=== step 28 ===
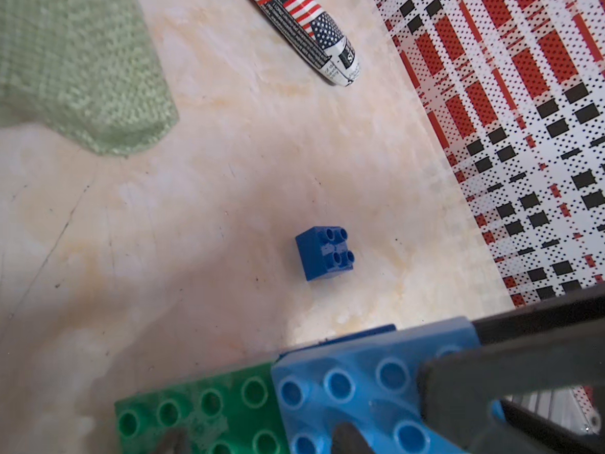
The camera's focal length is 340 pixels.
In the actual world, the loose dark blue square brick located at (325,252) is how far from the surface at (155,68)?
0.172 meters

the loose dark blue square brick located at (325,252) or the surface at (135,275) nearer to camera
the surface at (135,275)

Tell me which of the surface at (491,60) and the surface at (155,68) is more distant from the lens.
the surface at (491,60)

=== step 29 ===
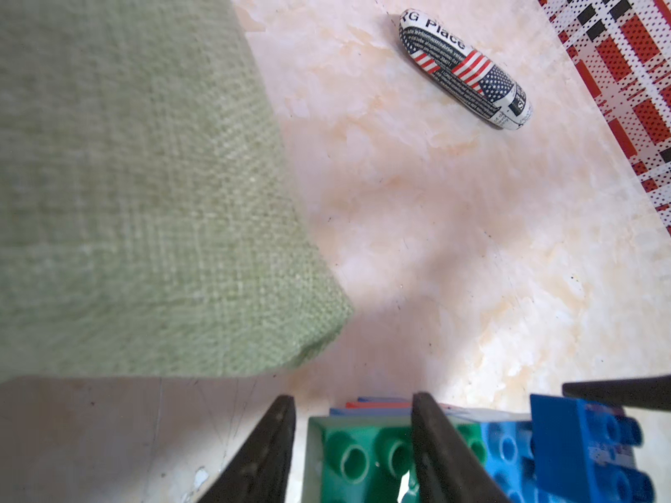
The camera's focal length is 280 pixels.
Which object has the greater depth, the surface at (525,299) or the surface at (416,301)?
the surface at (525,299)

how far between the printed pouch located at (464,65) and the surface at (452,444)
0.287 meters

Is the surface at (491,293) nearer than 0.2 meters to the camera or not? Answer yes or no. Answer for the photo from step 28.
no

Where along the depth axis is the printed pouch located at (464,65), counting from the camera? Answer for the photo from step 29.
0.250 meters

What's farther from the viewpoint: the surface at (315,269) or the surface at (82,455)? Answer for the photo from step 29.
the surface at (82,455)

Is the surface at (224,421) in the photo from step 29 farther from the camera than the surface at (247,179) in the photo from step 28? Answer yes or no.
no

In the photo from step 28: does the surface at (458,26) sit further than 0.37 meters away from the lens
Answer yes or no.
yes

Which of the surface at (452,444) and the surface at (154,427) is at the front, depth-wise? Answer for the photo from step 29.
the surface at (452,444)

